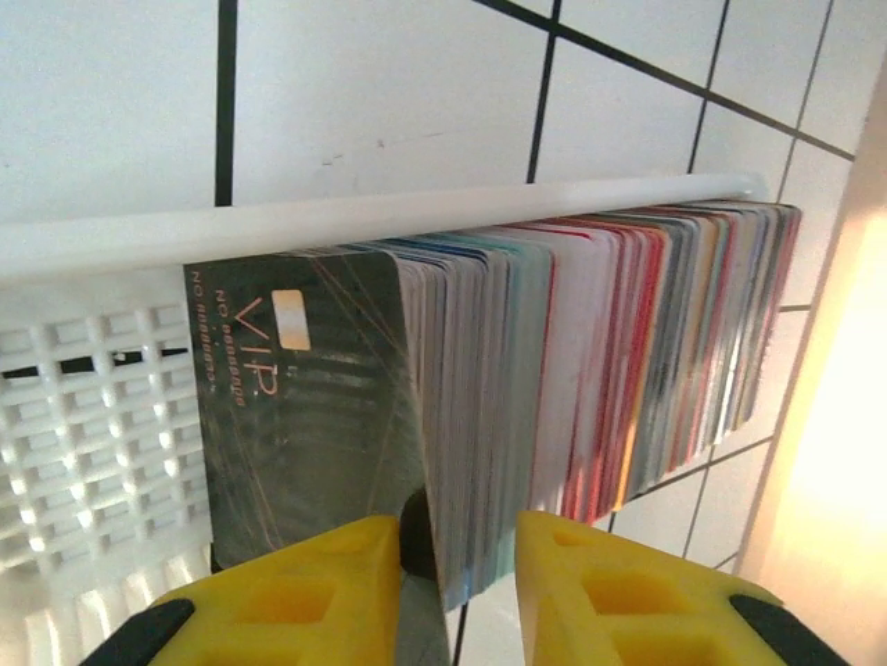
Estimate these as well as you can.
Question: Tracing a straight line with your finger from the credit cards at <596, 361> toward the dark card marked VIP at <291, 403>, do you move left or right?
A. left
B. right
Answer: A. left

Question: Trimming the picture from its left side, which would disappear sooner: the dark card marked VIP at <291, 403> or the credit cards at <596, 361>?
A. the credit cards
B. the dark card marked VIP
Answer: B. the dark card marked VIP

